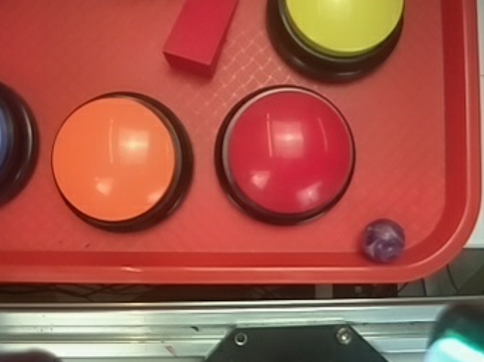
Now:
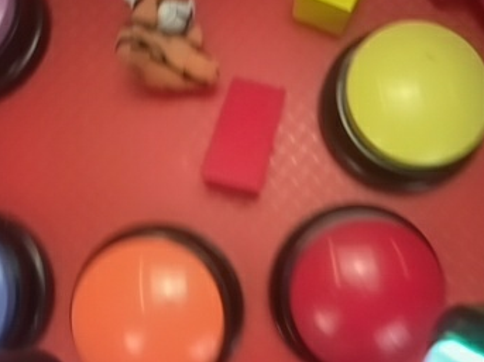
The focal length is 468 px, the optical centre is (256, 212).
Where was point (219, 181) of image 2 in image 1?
[178, 57]
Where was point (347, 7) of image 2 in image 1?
out of view
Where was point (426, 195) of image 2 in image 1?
[350, 87]
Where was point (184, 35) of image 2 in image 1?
out of view
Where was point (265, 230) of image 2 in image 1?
[216, 106]
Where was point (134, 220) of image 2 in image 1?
[108, 93]
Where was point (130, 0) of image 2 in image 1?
out of view
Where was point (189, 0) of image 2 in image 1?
out of view
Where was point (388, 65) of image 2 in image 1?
out of view
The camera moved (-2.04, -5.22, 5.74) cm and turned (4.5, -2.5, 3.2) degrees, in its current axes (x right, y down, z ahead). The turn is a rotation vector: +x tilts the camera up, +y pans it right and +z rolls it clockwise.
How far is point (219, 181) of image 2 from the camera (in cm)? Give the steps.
Match in image 1: (178, 57)
Lens distortion: small
Corrected for the turn = (178, 57) rotated by (-4.5, 2.5, -3.2) degrees = (193, 102)
Shift in y = 102 - 181 = -79 px
Pixels from centre = 102 - 212 = -110 px
Depth = (focal length * move down - pixels from centre * move ahead) / shift = (468 * (-5.22) - (-110) * 5.74) / (-79) = (-2442.96 - (-631.4)) / (-79) = -1811.56 / (-79) = 22.9 cm
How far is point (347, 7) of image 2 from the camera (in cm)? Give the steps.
Match in image 1: out of view, so can't triangulate
Depth: about 23.0 cm
